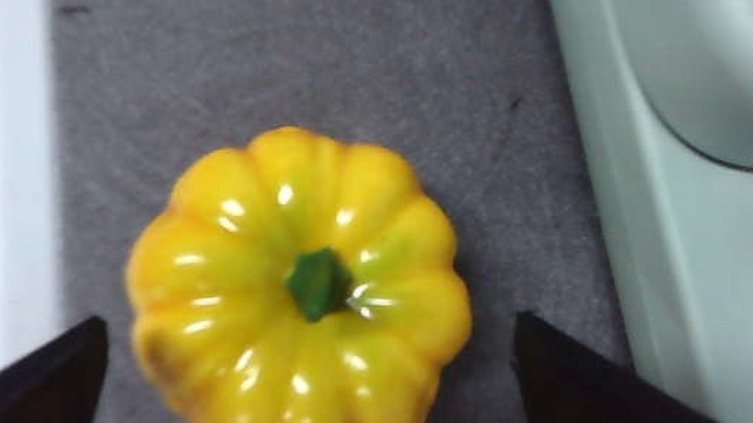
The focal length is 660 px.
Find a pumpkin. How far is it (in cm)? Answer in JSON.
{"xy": [299, 301], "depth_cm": 13.9}
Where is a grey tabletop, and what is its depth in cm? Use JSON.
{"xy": [314, 6], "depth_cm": 21.2}
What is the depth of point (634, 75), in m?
0.150
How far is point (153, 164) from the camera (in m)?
0.197
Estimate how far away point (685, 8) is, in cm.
13.2
